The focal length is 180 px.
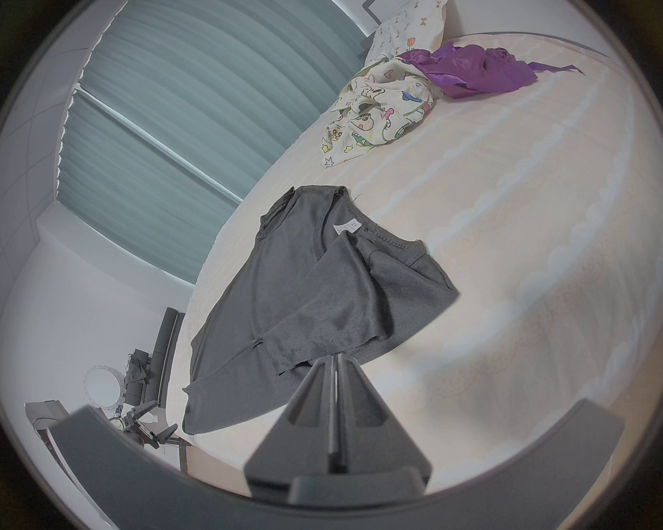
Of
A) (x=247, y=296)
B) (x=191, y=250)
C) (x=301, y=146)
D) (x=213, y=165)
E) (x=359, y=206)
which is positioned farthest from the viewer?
(x=191, y=250)

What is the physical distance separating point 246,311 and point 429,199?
1.066ft

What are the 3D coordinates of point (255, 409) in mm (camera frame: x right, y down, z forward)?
(-94, 177, 173)

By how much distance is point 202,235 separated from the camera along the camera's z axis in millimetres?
1735

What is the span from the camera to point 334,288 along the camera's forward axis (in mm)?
167

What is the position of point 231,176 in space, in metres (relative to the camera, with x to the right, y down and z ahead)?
(-0.906, -0.802, 1.393)

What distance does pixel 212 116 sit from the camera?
989mm

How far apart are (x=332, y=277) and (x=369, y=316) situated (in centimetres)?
6.2

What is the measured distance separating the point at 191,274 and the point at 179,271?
0.580ft

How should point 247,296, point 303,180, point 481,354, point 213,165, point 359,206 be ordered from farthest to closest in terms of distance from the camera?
point 213,165
point 303,180
point 247,296
point 359,206
point 481,354

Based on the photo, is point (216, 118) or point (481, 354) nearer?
point (481, 354)

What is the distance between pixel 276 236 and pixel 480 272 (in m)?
0.337

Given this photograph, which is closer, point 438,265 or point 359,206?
point 438,265

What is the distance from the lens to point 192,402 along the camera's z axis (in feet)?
0.974

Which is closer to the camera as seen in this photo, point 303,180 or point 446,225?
point 446,225

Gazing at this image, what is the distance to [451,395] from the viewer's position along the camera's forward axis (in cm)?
8.1

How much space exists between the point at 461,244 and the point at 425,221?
42 millimetres

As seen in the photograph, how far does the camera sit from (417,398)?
0.092 metres

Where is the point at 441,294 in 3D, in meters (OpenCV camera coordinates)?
(0.074, 0.020, 0.108)

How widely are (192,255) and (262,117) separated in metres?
1.754

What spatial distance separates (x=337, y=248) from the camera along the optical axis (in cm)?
18.1

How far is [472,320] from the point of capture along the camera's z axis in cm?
9.3

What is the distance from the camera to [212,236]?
1.779 meters
